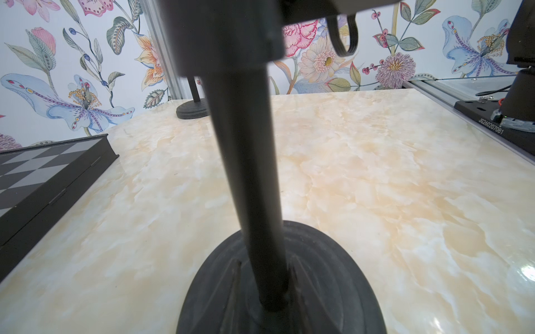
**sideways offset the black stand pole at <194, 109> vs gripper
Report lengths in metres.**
0.170 m to the left

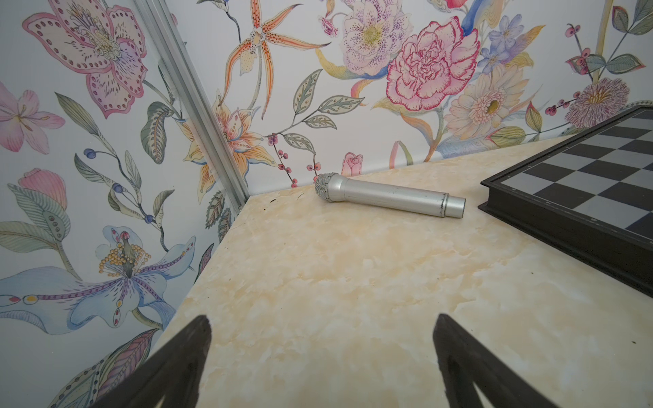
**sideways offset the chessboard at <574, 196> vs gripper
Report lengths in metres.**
0.255 m to the right

